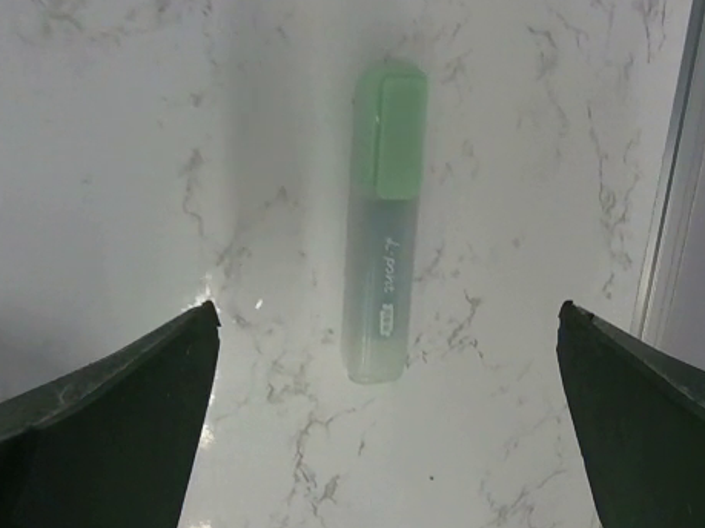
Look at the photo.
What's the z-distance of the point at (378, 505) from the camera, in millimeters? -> about 267 mm
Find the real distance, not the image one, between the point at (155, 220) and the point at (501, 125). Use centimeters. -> about 13.2 cm
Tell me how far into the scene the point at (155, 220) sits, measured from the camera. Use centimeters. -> about 20.3 cm
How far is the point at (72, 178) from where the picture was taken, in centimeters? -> about 19.2 cm
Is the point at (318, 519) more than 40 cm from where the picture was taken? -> no
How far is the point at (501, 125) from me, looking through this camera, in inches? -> about 9.0 in
